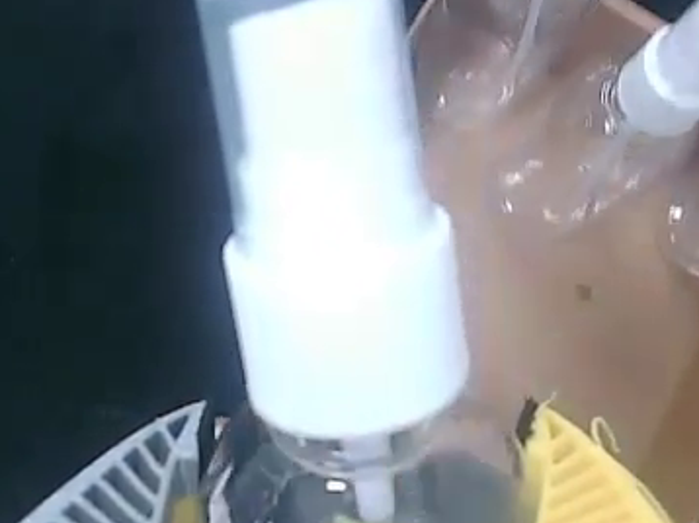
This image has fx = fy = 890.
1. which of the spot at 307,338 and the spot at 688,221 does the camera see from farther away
The spot at 688,221
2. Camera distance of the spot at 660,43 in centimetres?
Around 21.6 centimetres
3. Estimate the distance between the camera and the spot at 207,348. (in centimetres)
Around 31.8 centimetres
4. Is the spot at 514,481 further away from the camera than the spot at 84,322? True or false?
False
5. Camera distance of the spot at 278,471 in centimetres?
Around 10.7 centimetres
